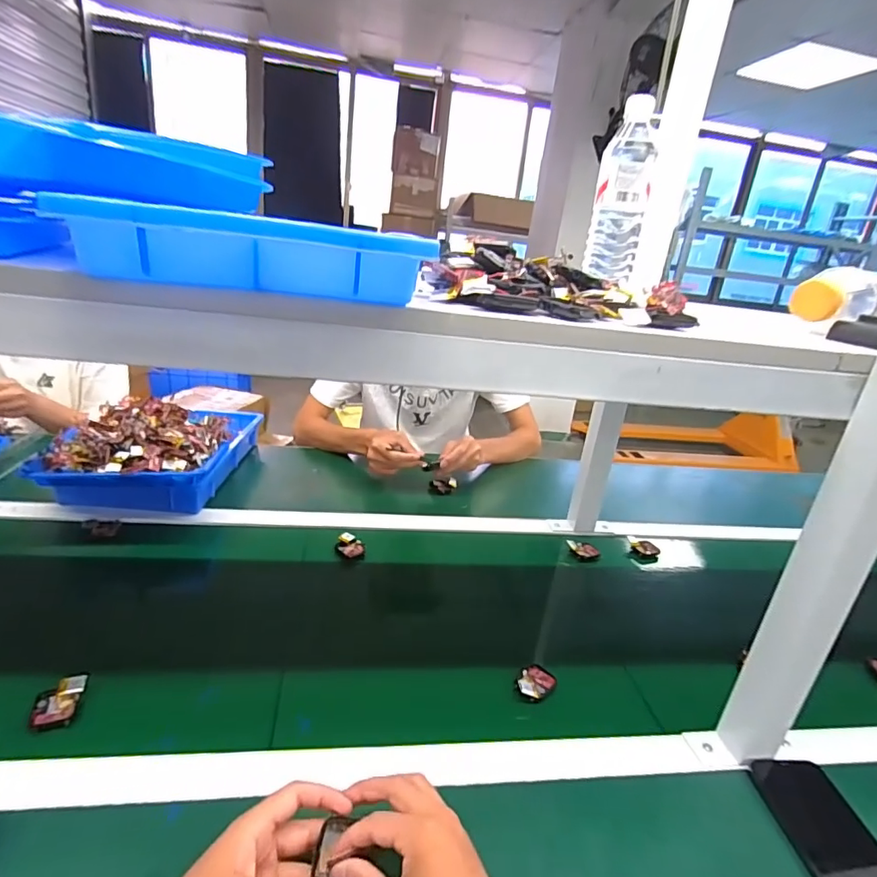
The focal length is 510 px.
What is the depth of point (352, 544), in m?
0.79
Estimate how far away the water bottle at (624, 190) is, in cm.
61.5
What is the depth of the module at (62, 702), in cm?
50.0
